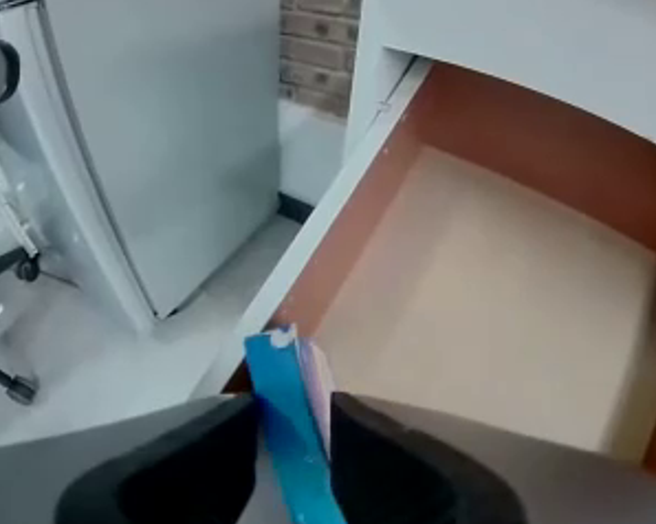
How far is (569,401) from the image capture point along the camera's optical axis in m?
0.200

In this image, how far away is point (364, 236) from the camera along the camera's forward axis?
23.3 cm

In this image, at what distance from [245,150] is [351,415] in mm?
715

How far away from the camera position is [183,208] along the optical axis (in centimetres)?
60.5

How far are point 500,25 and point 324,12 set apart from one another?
66.5 centimetres

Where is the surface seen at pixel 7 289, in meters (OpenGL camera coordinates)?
(-0.874, -0.095, -0.679)

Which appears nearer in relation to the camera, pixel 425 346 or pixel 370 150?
pixel 370 150

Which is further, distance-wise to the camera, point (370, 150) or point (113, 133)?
point (113, 133)

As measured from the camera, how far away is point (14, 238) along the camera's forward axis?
0.718m

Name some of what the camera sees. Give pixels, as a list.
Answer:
- thin blue packet (302, 472)

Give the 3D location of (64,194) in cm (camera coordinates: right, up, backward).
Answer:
(-35.5, 8.7, -36.4)

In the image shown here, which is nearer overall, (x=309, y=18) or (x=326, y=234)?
(x=326, y=234)

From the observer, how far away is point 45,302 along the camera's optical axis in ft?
2.242

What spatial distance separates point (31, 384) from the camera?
556 millimetres

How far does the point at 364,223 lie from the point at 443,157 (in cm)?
11.8

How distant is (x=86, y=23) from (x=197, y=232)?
1.505 feet

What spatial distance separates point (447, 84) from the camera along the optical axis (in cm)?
21.9

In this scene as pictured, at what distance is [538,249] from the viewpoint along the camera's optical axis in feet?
0.801
